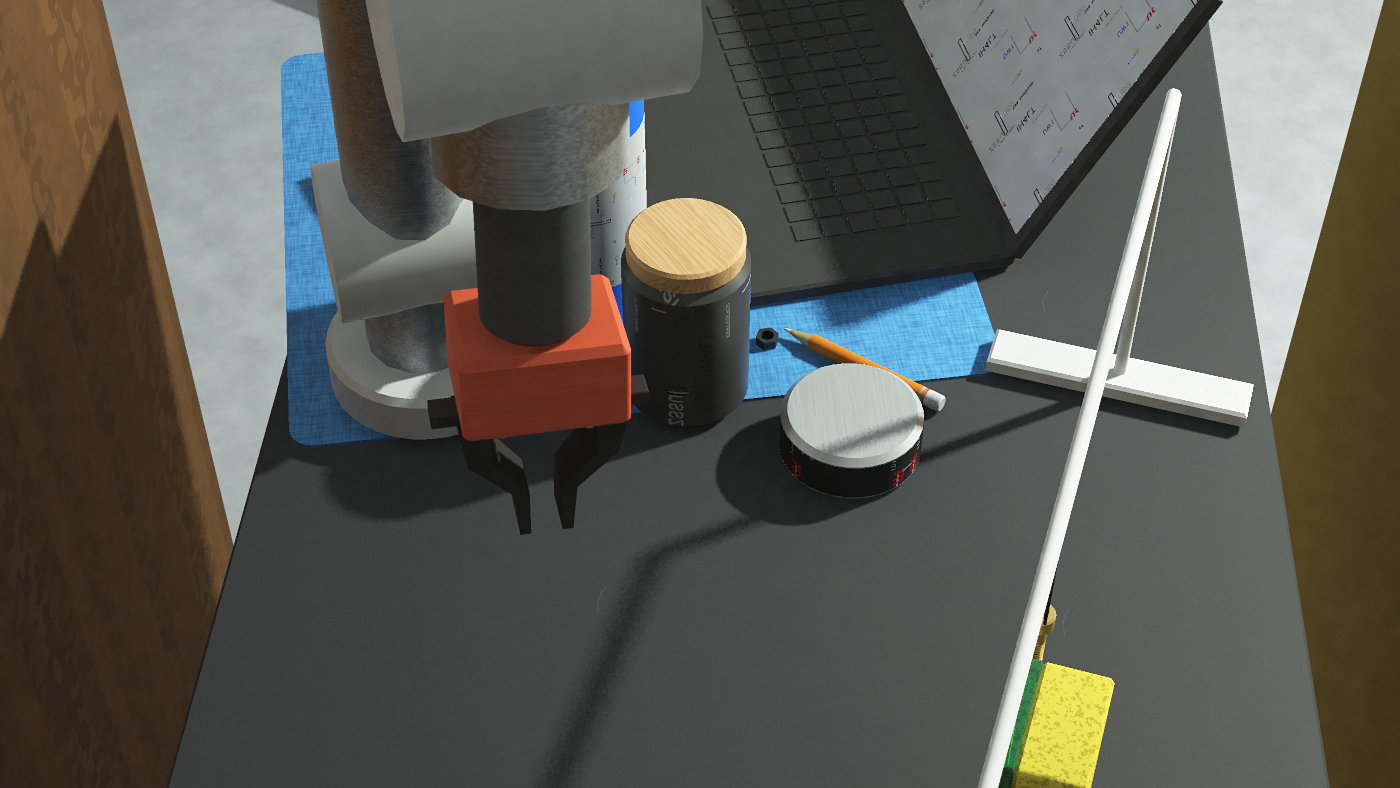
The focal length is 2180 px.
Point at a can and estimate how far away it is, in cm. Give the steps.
Position in the image: (851, 430)
Edges: (780, 426), (922, 435)
Span in the image = √((922 - 780)² + (435 - 426)²) = 142 px
Actual span ≈ 8.3 cm
Distance from the camera = focal length · actual span / span in the image = 2180 · 8.3 / 142 = 127.4 cm
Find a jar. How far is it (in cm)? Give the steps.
Position in the image: (688, 309)
Edges: (686, 198), (686, 425)
Span in the image = 425 - 198 = 227 px
Actual span ≈ 13.8 cm
Distance from the camera = focal length · actual span / span in the image = 2180 · 13.8 / 227 = 132.5 cm
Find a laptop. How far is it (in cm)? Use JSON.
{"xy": [903, 127], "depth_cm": 150.3}
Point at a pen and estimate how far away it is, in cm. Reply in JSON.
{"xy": [854, 358], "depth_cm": 135.2}
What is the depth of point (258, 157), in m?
2.863
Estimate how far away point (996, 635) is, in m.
1.218
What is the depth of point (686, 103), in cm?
152.3
